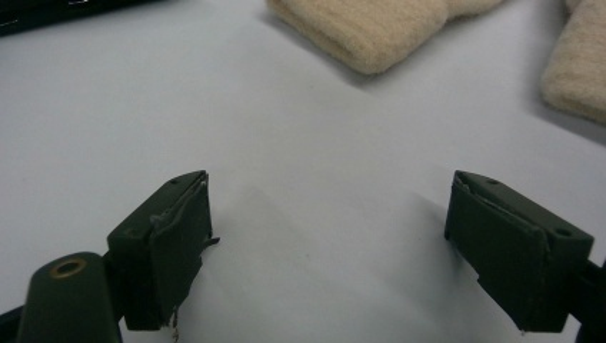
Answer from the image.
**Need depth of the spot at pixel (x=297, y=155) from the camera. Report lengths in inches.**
4.8

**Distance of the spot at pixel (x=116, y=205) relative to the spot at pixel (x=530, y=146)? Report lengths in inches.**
6.4

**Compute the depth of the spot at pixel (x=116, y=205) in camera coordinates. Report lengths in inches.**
4.4

